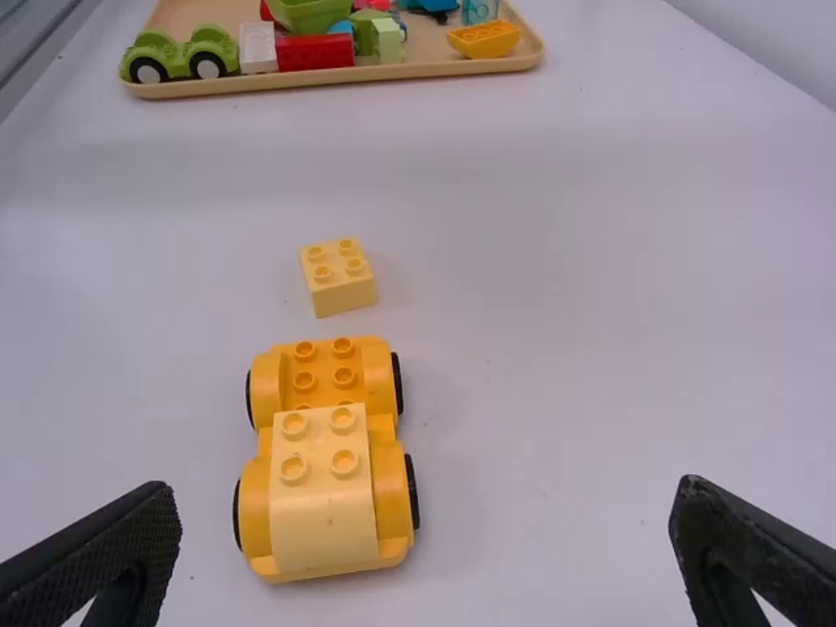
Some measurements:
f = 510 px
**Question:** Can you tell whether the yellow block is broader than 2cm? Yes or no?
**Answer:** Yes

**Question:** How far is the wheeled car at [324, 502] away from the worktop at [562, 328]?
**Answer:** About 14.9cm

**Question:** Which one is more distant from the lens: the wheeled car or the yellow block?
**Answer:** The yellow block

